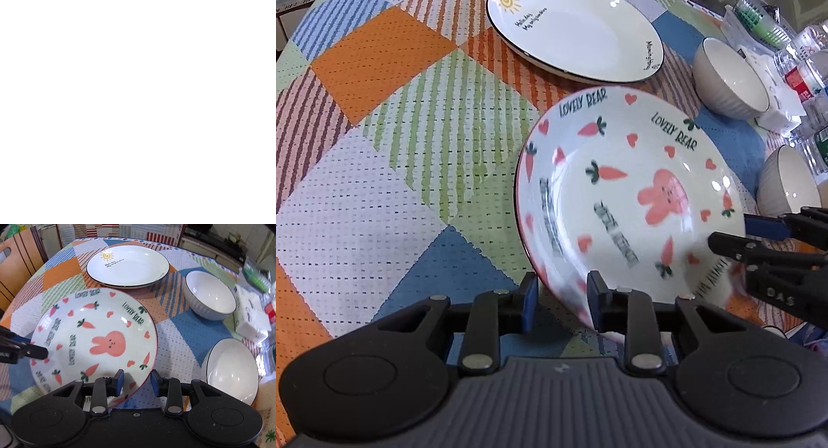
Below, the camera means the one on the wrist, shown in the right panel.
Out of the rabbit-and-carrot plate seen at (629, 208) and the white sun plate seen at (576, 29), which one is the farther away? The white sun plate is farther.
what depth is the spot at pixel (577, 173) at
Answer in cm. That's 19.7 centimetres.
So how far away from us is the spot at pixel (756, 155) in this picture? Answer in cm. The depth is 31.4 centimetres.
Please verify whether the lens is less than 3.3 centimetres from the spot at pixel (643, 317). Answer yes or no. no
